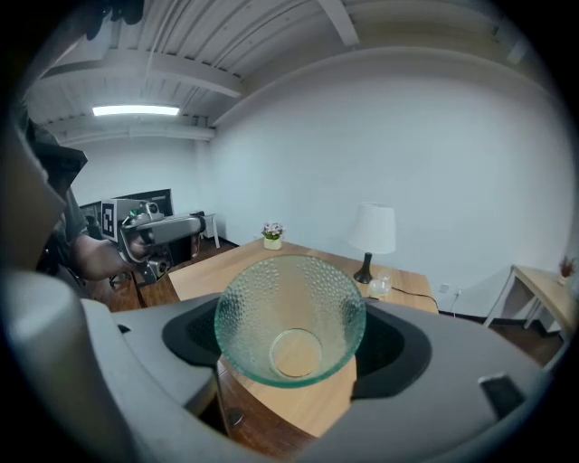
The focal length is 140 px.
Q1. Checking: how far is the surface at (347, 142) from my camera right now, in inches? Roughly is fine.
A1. 43 inches

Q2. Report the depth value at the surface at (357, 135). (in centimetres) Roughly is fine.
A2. 101 centimetres

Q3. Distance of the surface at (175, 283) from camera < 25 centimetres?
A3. no

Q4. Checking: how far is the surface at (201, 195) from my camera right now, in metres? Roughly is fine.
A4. 2.82 metres

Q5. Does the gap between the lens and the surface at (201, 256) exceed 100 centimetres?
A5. yes

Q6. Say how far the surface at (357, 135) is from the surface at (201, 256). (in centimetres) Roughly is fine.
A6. 302 centimetres

